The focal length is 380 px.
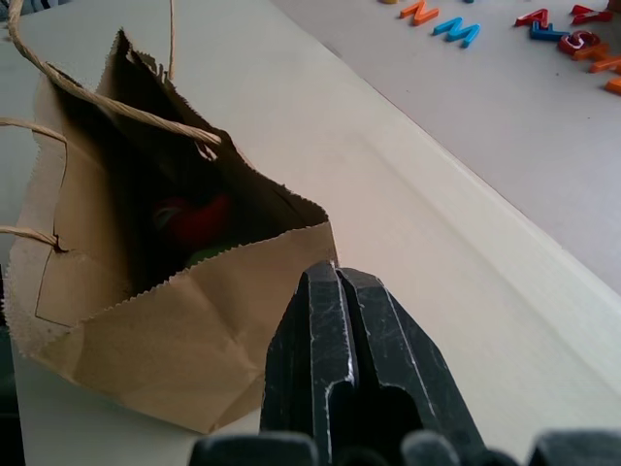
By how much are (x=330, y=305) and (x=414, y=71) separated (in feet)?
1.330

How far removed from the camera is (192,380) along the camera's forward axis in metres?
0.153

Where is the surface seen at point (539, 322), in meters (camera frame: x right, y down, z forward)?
(0.151, 0.058, 0.247)

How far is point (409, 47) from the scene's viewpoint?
0.439 m

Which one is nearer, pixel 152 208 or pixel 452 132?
pixel 152 208

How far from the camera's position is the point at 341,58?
17.14 inches

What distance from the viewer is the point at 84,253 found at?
0.168 metres

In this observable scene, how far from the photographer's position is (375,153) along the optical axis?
345mm

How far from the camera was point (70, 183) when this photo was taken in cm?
17.2

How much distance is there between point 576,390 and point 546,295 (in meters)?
0.061

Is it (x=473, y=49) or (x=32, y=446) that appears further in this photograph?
(x=473, y=49)

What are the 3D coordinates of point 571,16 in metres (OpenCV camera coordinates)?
(0.312, -0.256, 0.445)

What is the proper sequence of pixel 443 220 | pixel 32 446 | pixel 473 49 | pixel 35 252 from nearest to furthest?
1. pixel 35 252
2. pixel 32 446
3. pixel 443 220
4. pixel 473 49

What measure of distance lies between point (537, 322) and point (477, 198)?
105 mm

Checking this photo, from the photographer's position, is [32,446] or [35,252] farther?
[32,446]

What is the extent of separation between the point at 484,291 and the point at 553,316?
1.73 inches

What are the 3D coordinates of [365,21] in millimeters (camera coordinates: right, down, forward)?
(74, -266, 476)

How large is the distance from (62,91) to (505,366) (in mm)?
294

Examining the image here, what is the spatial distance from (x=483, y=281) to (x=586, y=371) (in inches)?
3.03

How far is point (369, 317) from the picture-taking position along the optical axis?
0.069 metres

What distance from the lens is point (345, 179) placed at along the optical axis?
1.085ft

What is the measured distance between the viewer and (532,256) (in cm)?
27.3

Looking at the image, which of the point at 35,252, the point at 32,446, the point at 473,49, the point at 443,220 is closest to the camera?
the point at 35,252
